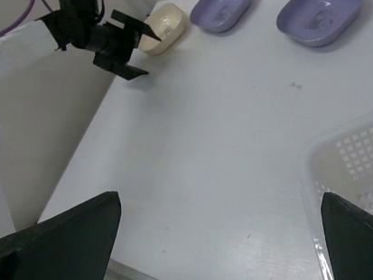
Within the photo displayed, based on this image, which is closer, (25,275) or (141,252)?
(25,275)

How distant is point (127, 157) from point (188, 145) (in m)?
0.164

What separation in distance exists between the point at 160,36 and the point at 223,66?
271mm

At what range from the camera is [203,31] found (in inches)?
33.88

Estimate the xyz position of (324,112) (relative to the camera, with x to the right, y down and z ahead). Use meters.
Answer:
(0.222, -0.045, 0.549)

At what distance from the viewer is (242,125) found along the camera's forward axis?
641mm

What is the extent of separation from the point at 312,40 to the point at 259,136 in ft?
0.639

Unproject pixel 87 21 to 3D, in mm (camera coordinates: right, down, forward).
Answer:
(-191, -230, 726)

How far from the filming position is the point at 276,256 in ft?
1.576

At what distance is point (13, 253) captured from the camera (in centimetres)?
8.5

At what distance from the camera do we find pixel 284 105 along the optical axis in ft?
1.981

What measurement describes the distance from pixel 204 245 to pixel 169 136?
0.851ft

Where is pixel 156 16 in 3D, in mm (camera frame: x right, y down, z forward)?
(-81, -347, 1022)

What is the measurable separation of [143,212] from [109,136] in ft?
0.868

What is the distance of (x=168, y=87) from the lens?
83.1 centimetres

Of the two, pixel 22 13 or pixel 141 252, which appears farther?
pixel 22 13

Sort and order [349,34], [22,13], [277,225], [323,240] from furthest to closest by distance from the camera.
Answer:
1. [22,13]
2. [349,34]
3. [277,225]
4. [323,240]

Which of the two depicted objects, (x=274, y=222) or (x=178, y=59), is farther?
(x=178, y=59)

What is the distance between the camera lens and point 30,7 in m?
0.853

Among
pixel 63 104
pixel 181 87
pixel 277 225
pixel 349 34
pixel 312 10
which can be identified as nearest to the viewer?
pixel 277 225

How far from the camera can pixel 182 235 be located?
597 mm

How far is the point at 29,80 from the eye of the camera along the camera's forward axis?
902 mm

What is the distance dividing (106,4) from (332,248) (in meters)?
1.049
